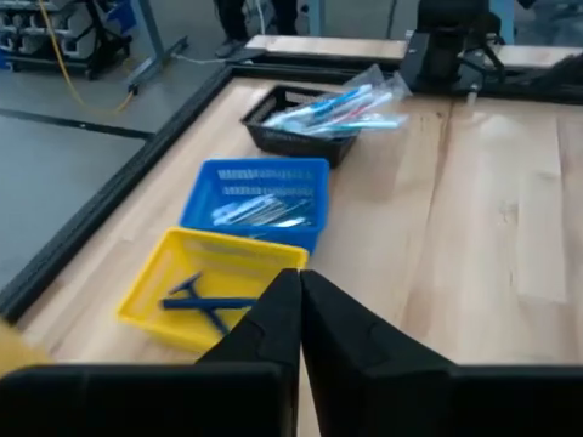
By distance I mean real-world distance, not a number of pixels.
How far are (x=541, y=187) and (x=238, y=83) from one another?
1.689ft

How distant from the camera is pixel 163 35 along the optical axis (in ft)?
10.439

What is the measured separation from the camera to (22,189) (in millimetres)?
1979

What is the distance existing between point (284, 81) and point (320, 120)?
0.242 m

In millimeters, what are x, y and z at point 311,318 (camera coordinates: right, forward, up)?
(4, 84, -21)

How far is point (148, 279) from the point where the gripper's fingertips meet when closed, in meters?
0.307

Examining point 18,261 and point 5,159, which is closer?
point 18,261

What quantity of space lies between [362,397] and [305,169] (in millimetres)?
425

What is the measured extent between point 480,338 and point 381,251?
125 mm

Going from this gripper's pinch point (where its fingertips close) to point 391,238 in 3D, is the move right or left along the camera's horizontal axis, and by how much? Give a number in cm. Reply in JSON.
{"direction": "right", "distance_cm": 10.9}

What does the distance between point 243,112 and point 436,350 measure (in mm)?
477

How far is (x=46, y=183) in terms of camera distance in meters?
1.995

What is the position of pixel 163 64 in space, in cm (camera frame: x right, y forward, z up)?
(-94.8, 285.0, 113.6)

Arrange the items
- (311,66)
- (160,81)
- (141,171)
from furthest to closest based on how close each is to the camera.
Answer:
(160,81) > (311,66) > (141,171)

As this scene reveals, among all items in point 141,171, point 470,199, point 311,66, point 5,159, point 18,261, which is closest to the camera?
point 470,199

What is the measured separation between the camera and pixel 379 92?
0.525 m

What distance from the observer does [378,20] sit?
2.462 meters

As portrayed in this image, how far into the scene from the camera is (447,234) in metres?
0.447

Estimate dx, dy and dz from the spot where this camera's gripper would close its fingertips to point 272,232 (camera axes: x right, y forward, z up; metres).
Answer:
(-0.022, 0.286, 0.006)

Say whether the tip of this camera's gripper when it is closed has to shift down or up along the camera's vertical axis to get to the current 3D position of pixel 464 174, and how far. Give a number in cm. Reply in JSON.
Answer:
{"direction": "up", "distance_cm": 7.6}

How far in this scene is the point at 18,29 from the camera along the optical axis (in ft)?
9.053

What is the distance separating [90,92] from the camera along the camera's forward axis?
2674 mm

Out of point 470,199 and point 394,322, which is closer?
point 394,322

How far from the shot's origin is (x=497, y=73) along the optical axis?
62.3cm

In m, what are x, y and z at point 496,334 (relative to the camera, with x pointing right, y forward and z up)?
(0.183, 0.364, -0.104)

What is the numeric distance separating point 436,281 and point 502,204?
141 millimetres
